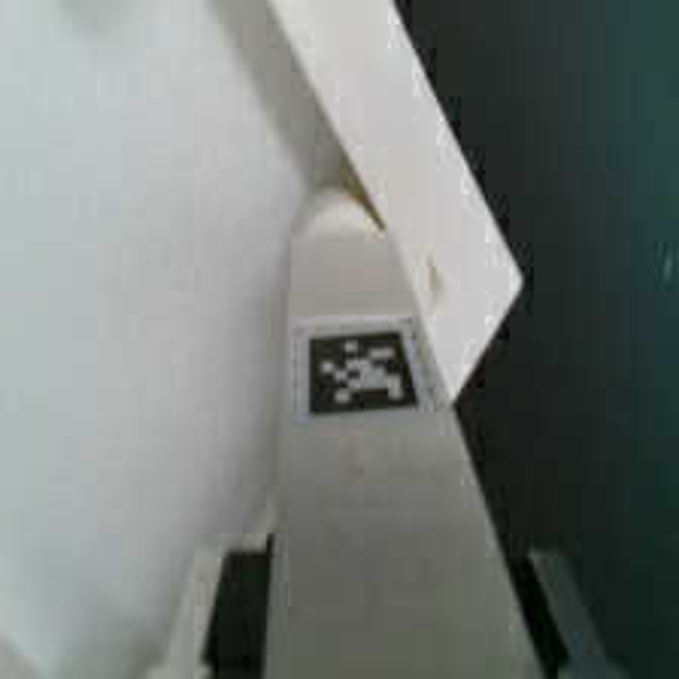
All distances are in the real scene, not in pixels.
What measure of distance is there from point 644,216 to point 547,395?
57 millimetres

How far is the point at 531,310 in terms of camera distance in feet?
0.66

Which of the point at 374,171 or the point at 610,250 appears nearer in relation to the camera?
the point at 374,171

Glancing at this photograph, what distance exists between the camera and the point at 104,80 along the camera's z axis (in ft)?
0.54

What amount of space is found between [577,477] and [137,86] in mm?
203

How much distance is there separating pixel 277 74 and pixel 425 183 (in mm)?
58

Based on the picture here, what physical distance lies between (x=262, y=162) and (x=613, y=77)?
0.455 ft

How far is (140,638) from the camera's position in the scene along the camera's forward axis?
200mm

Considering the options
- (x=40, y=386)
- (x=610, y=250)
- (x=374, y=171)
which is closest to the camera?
(x=374, y=171)

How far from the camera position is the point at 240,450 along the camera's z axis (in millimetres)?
192

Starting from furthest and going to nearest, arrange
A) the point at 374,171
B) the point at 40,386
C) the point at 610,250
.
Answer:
1. the point at 610,250
2. the point at 40,386
3. the point at 374,171

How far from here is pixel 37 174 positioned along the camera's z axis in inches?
6.56

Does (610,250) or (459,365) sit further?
(610,250)

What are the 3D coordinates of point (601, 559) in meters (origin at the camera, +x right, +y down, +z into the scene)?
(0.122, 0.060, 0.228)

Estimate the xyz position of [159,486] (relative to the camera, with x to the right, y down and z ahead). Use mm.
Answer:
(-73, 34, 190)

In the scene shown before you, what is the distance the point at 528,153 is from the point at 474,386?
0.06m

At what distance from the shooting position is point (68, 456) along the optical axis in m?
0.18

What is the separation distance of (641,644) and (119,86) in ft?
0.90

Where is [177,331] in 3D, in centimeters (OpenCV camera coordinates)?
(-6.3, 0.0, 18.1)

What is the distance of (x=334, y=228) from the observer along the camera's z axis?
0.16m

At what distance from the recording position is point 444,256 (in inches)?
6.38

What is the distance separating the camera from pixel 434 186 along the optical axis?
0.16 meters

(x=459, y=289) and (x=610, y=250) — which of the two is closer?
(x=459, y=289)
